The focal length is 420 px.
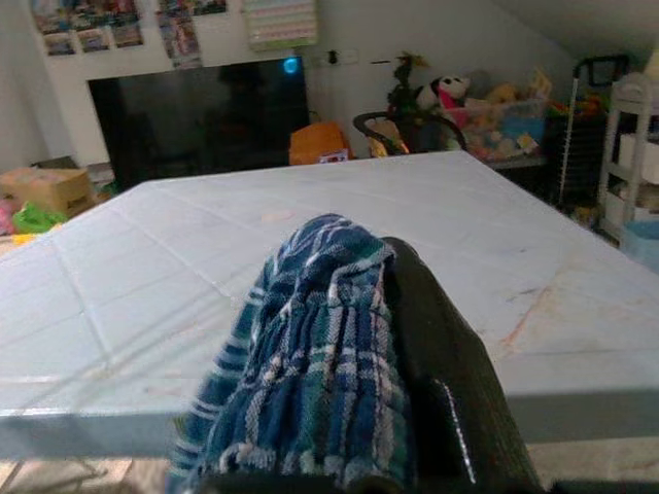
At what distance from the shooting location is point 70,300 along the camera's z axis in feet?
1.332

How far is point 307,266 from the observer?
7.9cm

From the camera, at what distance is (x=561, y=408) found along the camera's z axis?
24.5 cm

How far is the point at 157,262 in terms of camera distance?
1.548 feet

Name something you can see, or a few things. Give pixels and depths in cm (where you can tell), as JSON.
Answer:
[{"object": "cloth", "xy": [310, 340], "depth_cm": 6.7}, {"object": "dark TV", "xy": [196, 112]}]

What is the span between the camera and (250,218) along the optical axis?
23.86 inches

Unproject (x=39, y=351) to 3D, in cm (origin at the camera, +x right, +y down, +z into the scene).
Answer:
(-22.6, 8.6, 32.4)

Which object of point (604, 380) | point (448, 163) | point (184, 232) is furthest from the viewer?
point (448, 163)

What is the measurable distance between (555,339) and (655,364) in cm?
5.4

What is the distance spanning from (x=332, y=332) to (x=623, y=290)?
0.353 meters

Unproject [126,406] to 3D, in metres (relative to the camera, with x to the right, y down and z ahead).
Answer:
(-0.126, 0.102, 0.258)

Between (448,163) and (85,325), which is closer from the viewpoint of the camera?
(85,325)

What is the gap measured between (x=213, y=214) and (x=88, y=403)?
0.406 metres

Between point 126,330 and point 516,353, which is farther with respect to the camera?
point 126,330

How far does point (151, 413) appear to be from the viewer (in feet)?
0.826

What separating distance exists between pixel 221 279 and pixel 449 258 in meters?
0.227

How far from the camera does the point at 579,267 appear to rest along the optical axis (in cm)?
37.4

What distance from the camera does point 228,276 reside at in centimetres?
41.9
